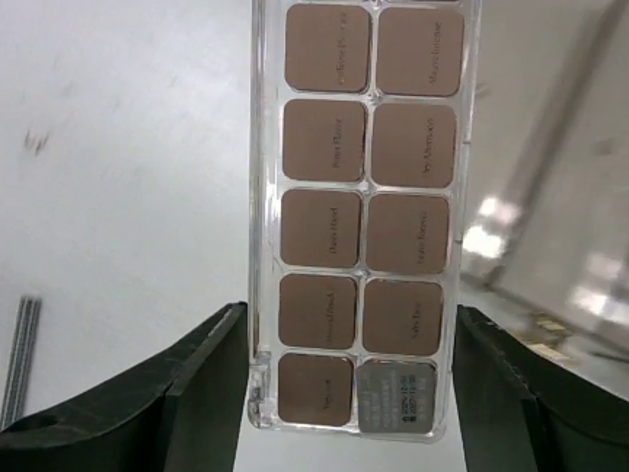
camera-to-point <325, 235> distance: 13.8 centimetres.
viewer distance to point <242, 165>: 33.1 centimetres.
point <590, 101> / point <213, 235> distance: 23.1 centimetres.
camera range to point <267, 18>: 13.1 centimetres.
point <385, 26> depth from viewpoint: 12.6 centimetres.
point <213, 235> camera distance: 32.8 centimetres.
